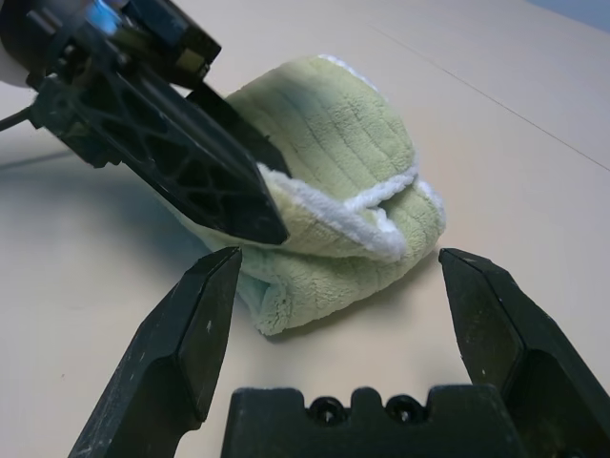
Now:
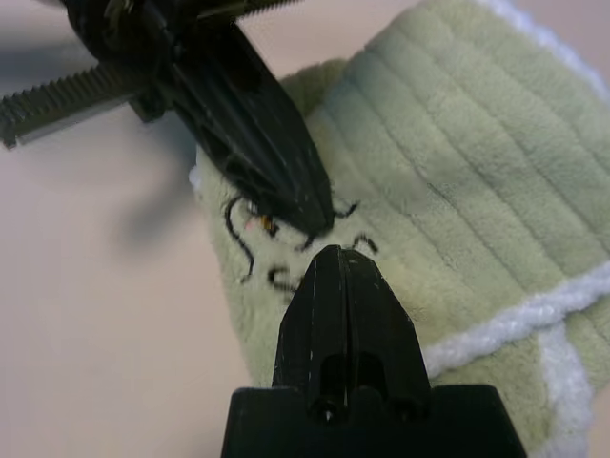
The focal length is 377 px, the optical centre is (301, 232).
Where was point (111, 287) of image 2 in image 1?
[81, 250]
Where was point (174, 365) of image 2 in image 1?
[136, 289]
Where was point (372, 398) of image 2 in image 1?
on the gripper
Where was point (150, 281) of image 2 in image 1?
[110, 244]
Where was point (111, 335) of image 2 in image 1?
[85, 277]
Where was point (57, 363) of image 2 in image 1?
[43, 297]
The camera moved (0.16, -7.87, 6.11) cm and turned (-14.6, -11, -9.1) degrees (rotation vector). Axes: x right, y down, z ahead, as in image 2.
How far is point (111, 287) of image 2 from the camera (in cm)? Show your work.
In image 1: (81, 250)
Lens distortion: small
With the camera's turn undone = (81, 250) rotated by (14.6, 11, 9.1) degrees = (172, 128)
Shift in y = 128 - 287 = -159 px
Pixels from centre = 128 - 232 = -104 px
Depth = (focal length × move down - pixels from centre × move ahead) / shift = (377 × (-7.87) - (-104) × 6.11) / (-159) = (-2966.99 - (-635.44)) / (-159) = -2331.55 / (-159) = 14.7 cm
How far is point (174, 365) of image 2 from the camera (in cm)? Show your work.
In image 1: (136, 289)
Lens distortion: small
With the camera's turn undone = (136, 289) rotated by (14.6, 11, 9.1) degrees = (217, 172)
Shift in y = 172 - 365 = -193 px
Pixels from centre = 172 - 232 = -60 px
Depth = (focal length × move down - pixels from centre × move ahead) / shift = (377 × (-7.87) - (-60) × 6.11) / (-193) = (-2966.99 - (-366.6)) / (-193) = -2600.39 / (-193) = 13.5 cm
